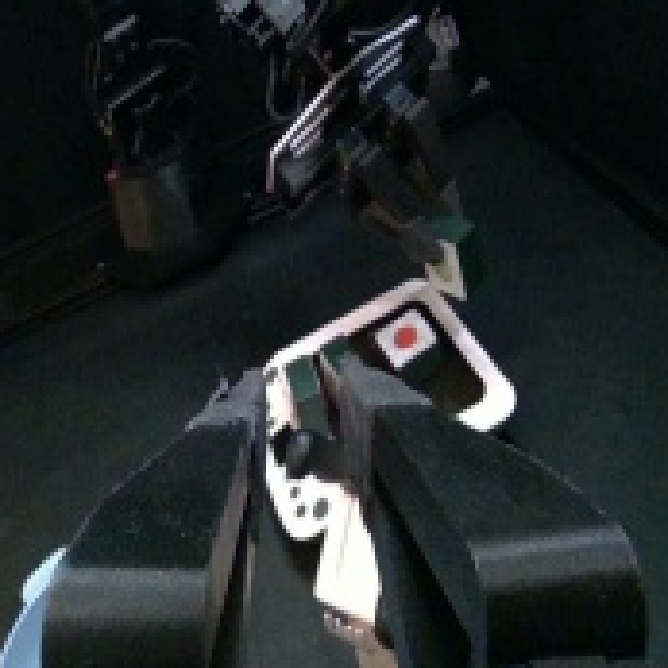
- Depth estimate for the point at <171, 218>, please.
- Maybe 70.4 centimetres.
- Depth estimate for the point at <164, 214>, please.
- Maybe 70.2 centimetres.
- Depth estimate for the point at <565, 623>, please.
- Maybe 6.4 centimetres.
